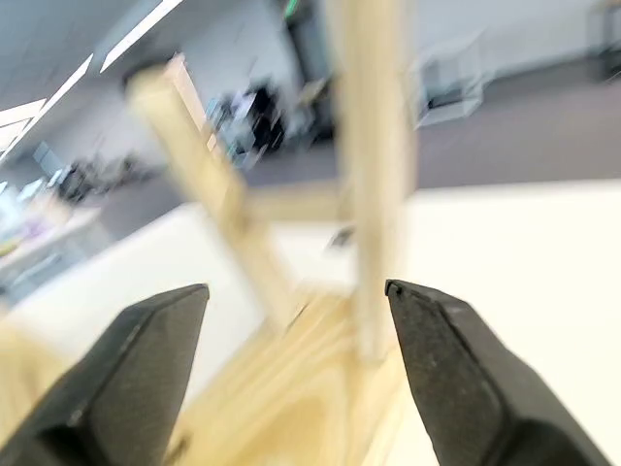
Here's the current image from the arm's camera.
[INFO] the surface at (167,442) distance from lens (meters): 0.073
[INFO] range to the surface at (185,298) (meters): 0.085
[INFO] viewer distance to the surface at (492,335) (meters): 0.062
[INFO] the surface at (539,439) z-depth (meters): 0.048
[INFO] true distance the surface at (443,370) to the surface at (539,439) (meters): 0.020
